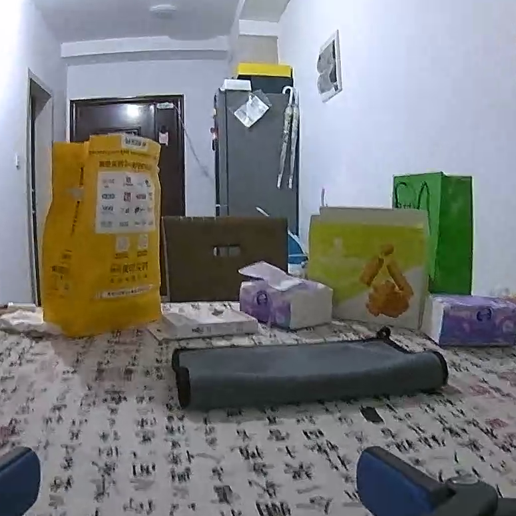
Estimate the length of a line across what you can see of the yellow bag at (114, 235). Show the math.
Physical span ~ 19.2 cm
Endpoints: (42, 235), (159, 235)
Span in pixels = 159 - 42 = 117 px
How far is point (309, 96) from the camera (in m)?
2.892
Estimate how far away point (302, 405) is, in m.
0.482
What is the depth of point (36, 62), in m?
3.569
